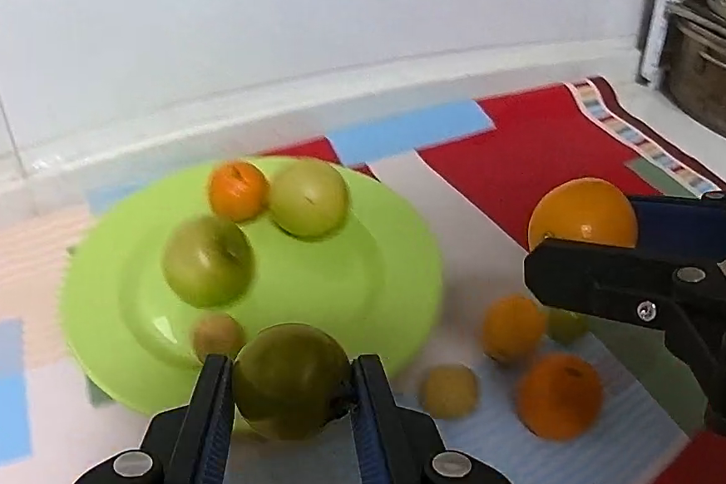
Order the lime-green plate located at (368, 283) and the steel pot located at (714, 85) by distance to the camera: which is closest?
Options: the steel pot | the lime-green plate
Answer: the lime-green plate
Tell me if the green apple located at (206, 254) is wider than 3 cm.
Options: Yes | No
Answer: Yes
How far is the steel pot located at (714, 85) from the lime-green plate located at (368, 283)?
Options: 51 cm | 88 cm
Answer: 51 cm
